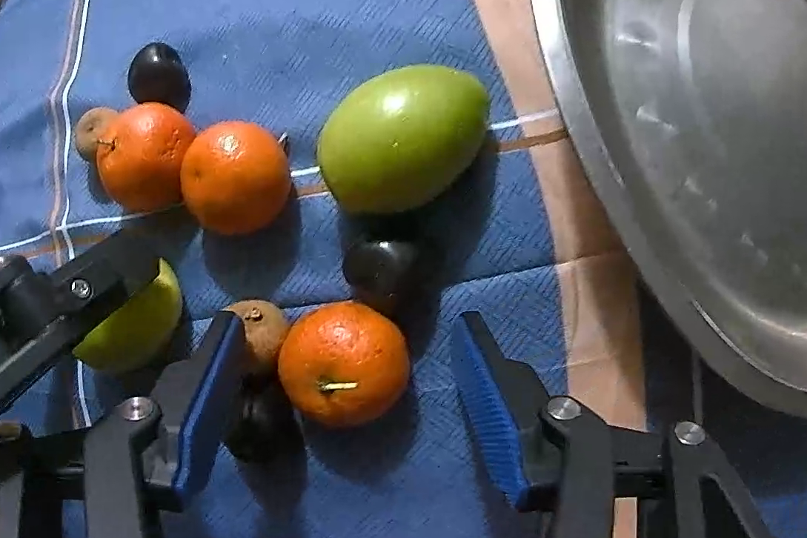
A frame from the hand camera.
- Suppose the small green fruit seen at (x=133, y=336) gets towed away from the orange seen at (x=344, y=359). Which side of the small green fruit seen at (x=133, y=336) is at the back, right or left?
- right
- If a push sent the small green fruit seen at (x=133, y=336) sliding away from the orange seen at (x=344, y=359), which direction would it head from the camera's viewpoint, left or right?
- left
